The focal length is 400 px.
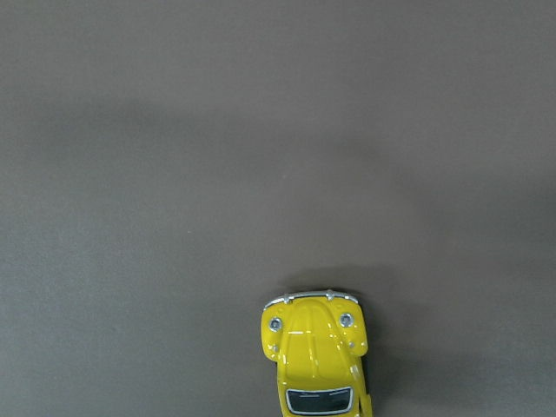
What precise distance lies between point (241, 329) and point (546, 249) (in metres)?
0.15

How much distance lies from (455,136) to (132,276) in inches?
6.18

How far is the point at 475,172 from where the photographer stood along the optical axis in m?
0.16

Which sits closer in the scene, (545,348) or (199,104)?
(199,104)

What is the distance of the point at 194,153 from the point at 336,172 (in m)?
0.06

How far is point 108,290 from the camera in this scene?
202 millimetres

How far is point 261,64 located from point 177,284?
112 mm

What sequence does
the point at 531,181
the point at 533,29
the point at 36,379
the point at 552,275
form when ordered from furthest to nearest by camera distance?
the point at 36,379, the point at 552,275, the point at 531,181, the point at 533,29

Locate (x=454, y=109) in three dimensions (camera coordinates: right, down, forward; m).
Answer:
(0.065, -0.037, 0.147)

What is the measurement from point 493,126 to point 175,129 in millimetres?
120

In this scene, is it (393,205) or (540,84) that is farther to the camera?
(393,205)

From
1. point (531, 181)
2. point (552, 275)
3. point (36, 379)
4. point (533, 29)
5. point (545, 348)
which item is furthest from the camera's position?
point (36, 379)

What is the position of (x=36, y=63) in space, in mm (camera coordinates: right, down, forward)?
(-89, -54, 148)

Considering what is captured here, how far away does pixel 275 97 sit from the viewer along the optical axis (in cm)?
14.9

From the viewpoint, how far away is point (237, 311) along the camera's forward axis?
0.670 ft

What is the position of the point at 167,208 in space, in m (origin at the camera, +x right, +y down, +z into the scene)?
(-0.048, -0.001, 0.176)

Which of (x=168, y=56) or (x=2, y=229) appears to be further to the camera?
(x=2, y=229)

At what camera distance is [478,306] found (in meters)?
0.19

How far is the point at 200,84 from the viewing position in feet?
0.49

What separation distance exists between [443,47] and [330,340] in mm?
126

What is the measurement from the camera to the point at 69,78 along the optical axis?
0.491ft

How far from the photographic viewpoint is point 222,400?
242mm

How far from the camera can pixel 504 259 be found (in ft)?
0.59
